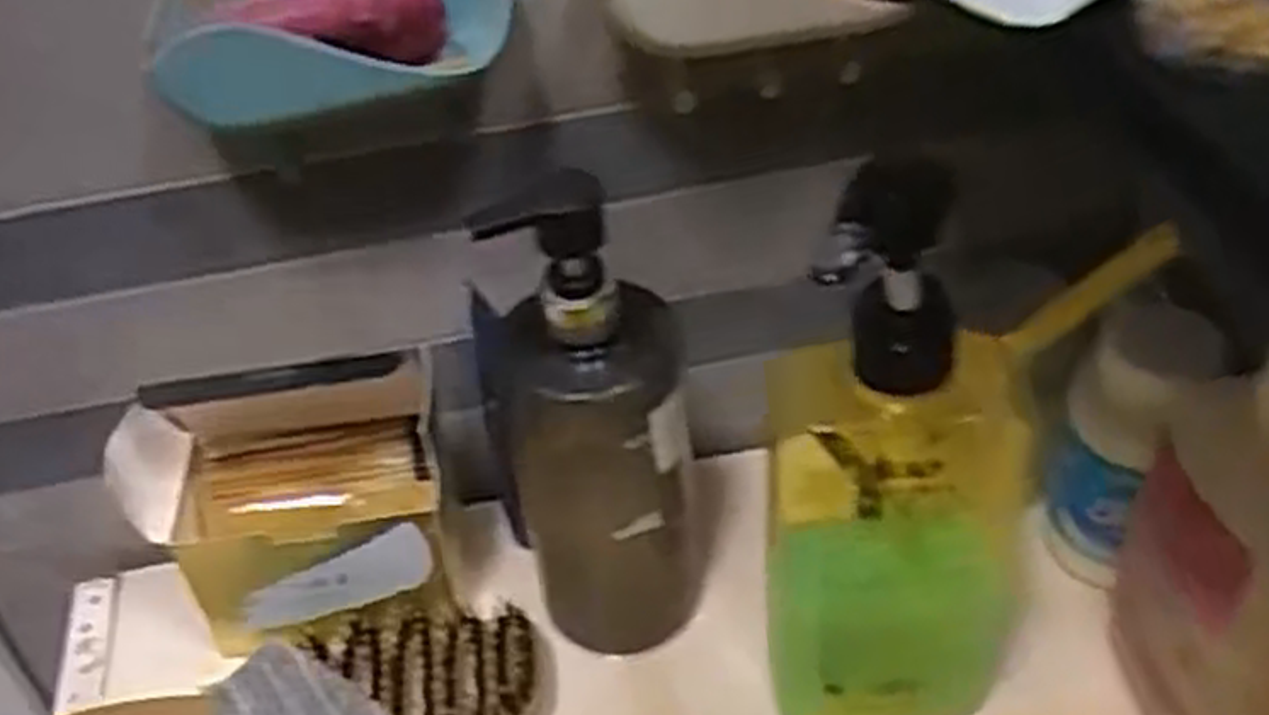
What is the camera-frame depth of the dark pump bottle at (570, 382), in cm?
47.4
